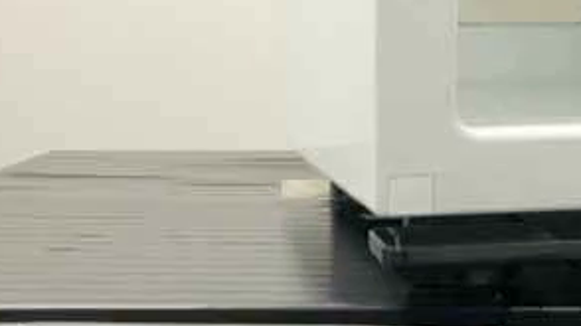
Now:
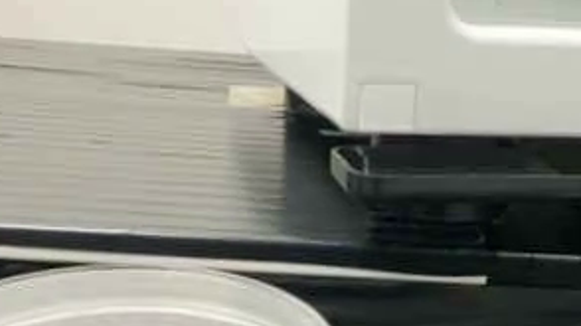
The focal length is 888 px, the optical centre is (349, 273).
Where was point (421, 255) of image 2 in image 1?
[448, 314]
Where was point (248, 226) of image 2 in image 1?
[302, 297]
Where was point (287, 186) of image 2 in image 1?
[335, 263]
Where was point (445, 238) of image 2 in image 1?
[467, 298]
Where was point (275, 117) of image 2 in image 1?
[322, 205]
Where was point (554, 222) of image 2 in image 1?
[560, 281]
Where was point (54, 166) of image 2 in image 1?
[139, 258]
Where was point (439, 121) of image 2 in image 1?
[454, 203]
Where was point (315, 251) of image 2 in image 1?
[359, 314]
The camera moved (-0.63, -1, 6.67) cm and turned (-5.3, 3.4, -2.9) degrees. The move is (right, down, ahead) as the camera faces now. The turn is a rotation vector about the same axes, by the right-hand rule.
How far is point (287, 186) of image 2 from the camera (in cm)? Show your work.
Match in image 1: (335, 263)
Lens distortion: small
With the camera's turn undone = (335, 263) rotated by (5.3, -3.4, 2.9) degrees = (285, 178)
Shift in y = 178 − 186 = -8 px, too small to triangulate
Depth ≈ 39.4 cm
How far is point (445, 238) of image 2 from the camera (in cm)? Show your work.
Match in image 1: (467, 298)
Lens distortion: small
With the camera's turn undone = (467, 298) rotated by (5.3, -3.4, 2.9) degrees = (415, 220)
Shift in x = 415 − 445 = -30 px
Pixels from centre = 415 − 349 = 66 px
Depth = (focal length × move right − pixels from centre × move ahead) / shift = (888 × (-0.63) − 66 × 6.67) / (-30) = (-559.44 − 440.22) / (-30) = -999.66 / (-30) = 33.3 cm
